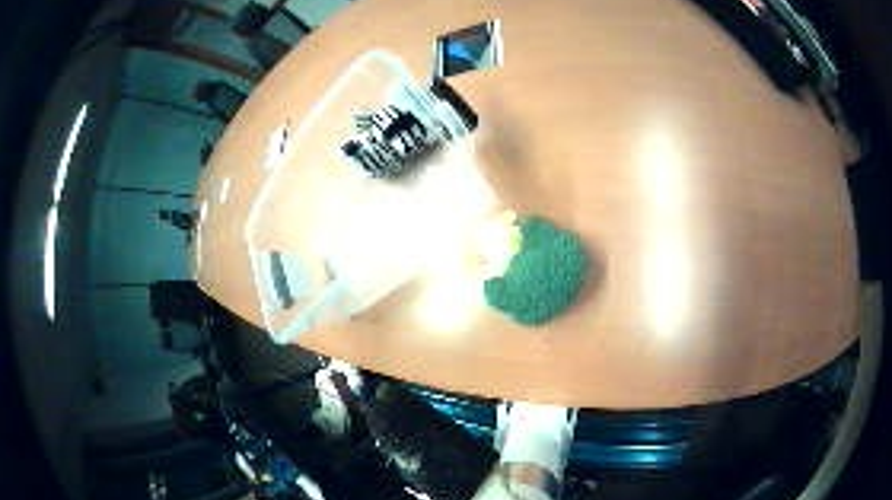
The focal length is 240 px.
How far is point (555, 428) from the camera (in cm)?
32.2
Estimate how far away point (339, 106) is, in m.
0.317
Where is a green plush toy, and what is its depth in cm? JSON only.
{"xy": [539, 285], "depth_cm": 25.1}
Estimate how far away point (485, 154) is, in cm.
36.7
